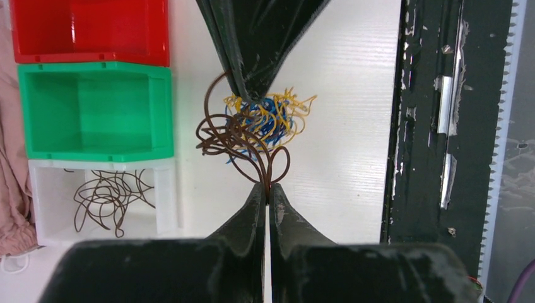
Where's the red plastic bin seen at (67, 31) relative to the claw, left or right?
(A) right
(B) left
Answer: B
L/R offset to the white bin seen at (149, 222) from the tips?
(A) right by 0.184 metres
(B) left by 0.184 metres
Answer: B
Question for the scene: gripper goes 0.2 metres ahead in its facing direction — is the red plastic bin seen at (67, 31) still beyond it?
(A) Yes
(B) No
Answer: A
Question for the scene: gripper goes 0.2 metres ahead in its facing direction — is the white bin seen at (149, 222) still beyond it?
(A) Yes
(B) No
Answer: B
